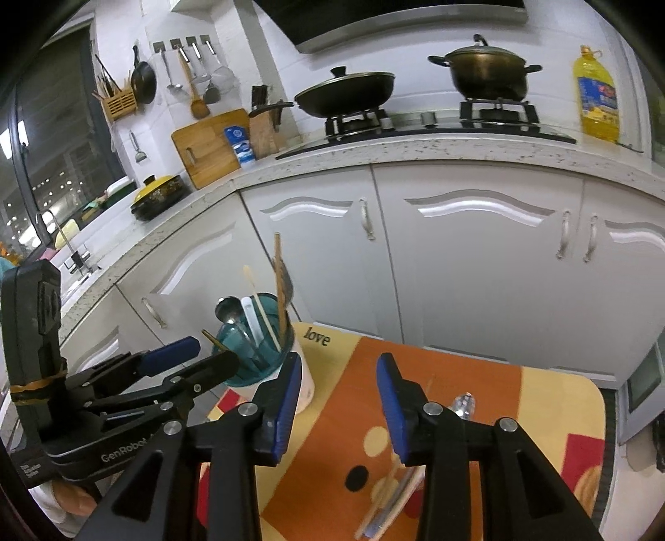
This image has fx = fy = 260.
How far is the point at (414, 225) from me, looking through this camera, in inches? Roughly 21.2 in.
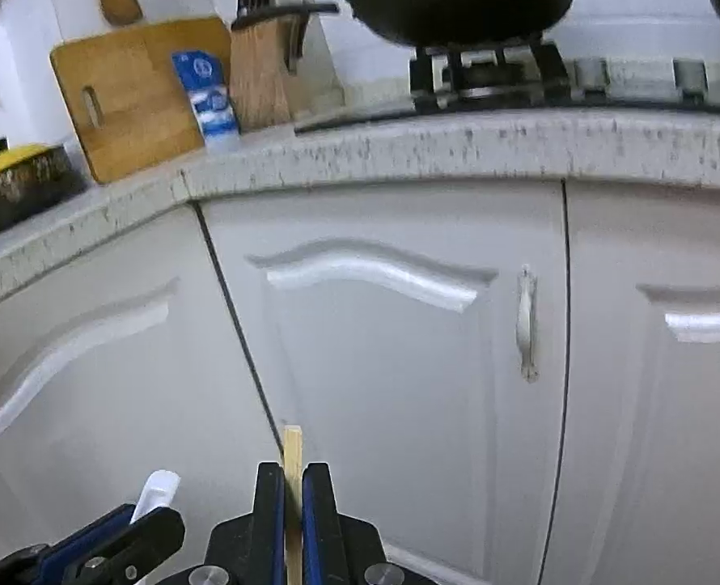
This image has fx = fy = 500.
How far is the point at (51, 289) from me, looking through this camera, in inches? Roughly 18.4 in.
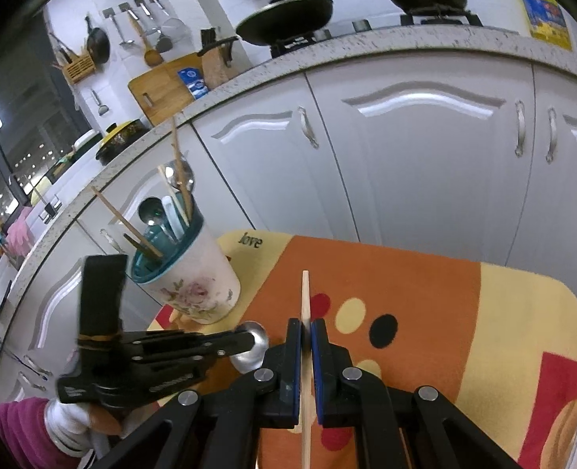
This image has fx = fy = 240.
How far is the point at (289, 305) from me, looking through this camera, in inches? Roughly 11.0 in.
